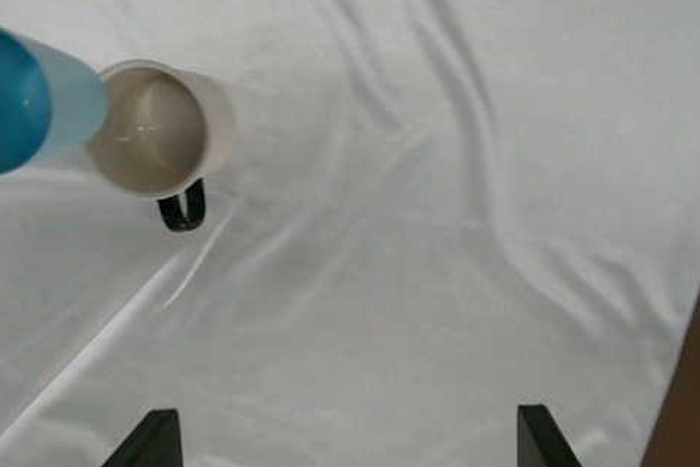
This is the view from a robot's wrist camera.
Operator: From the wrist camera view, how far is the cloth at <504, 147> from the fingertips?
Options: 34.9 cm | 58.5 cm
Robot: 34.9 cm
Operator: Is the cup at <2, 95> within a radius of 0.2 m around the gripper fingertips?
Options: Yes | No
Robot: No
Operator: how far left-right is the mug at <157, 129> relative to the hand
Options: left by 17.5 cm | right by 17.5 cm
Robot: left by 17.5 cm
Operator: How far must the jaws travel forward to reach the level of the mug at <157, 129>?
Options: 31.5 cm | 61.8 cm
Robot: 31.5 cm
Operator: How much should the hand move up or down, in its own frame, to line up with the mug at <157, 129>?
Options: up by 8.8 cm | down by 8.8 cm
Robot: up by 8.8 cm
